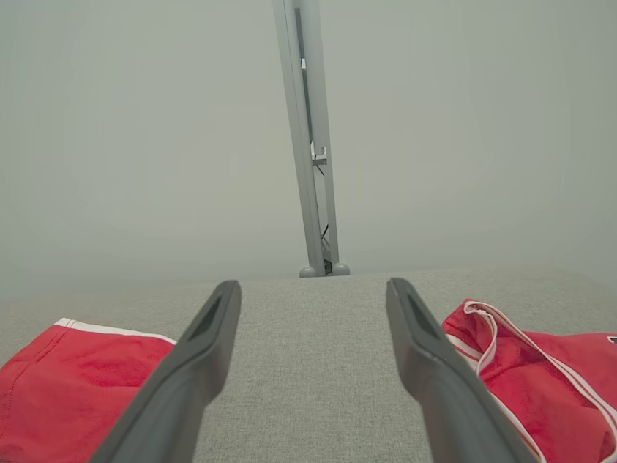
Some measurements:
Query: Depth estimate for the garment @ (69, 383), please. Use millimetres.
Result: The garment @ (69, 383) sits about 264 mm away.
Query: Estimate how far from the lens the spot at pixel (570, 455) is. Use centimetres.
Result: That's 19.9 cm.
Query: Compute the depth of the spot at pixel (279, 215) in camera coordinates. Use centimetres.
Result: The depth is 79.9 cm.
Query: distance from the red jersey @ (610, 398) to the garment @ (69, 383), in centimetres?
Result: That's roughly 39.7 cm.
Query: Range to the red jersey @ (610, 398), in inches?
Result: Maybe 9.4 in.
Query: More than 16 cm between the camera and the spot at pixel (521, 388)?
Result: yep
